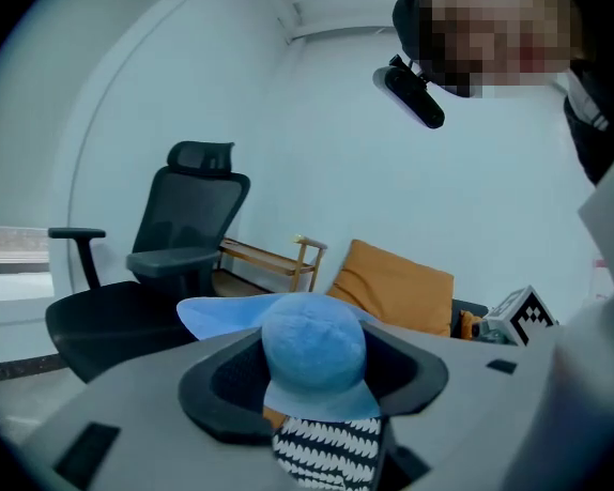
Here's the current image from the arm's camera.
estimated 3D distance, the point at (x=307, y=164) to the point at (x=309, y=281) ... 0.67 m
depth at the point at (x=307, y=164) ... 0.89 m
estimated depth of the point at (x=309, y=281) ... 0.85 m
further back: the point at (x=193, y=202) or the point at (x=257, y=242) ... the point at (x=257, y=242)
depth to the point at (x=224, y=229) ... 0.60 m
